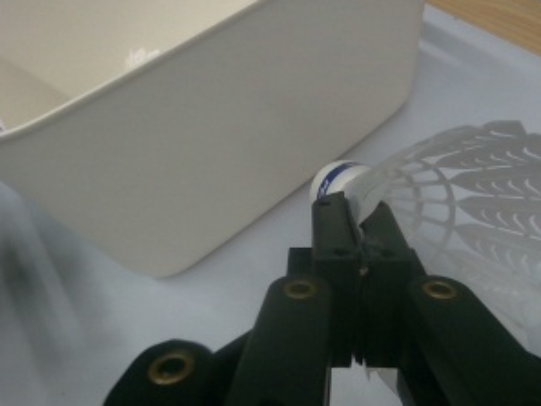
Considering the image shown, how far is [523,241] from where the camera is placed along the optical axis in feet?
0.42

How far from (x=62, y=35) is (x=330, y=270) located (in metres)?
0.30

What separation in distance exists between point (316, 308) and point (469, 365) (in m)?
0.03

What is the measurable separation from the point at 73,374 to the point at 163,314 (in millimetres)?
60

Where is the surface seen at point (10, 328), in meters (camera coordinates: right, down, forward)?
(-0.167, 0.081, 0.271)

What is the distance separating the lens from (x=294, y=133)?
22.4 centimetres

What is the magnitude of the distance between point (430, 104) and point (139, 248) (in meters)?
0.23

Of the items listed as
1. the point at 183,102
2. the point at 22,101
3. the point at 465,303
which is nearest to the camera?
the point at 465,303

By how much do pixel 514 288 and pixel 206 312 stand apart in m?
0.17

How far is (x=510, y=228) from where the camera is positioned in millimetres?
132

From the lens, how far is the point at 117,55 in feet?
1.06

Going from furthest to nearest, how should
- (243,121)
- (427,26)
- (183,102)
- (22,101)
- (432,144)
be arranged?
(427,26) → (22,101) → (243,121) → (183,102) → (432,144)

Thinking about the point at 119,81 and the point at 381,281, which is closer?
the point at 381,281

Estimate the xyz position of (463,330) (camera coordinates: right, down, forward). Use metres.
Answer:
(0.030, 0.020, 0.058)

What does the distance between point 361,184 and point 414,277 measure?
0.06 metres

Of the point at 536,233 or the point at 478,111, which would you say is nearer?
the point at 536,233

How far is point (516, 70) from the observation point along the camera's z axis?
298 mm

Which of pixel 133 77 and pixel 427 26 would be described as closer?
pixel 133 77

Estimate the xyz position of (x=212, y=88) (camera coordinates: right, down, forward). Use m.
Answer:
(-0.024, -0.048, 0.168)

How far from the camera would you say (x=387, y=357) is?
76 mm

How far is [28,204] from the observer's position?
32.8 cm

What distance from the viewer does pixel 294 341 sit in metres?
0.06

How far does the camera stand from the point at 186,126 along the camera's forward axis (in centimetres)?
17.5
